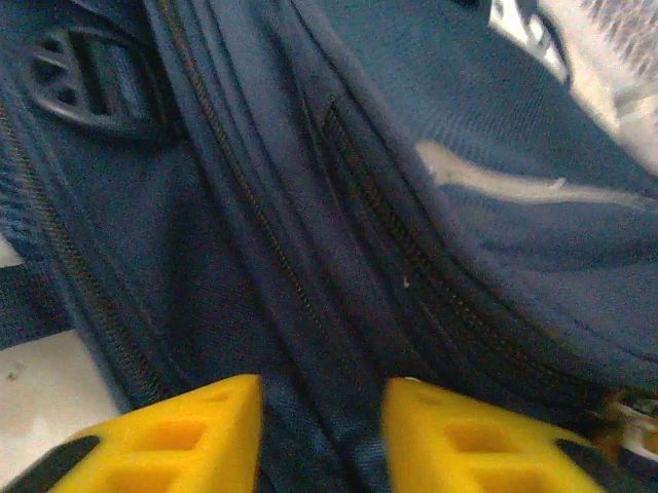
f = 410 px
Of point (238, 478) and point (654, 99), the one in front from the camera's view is point (238, 478).
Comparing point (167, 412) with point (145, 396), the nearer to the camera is point (167, 412).
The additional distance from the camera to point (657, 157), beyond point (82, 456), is 627 mm.
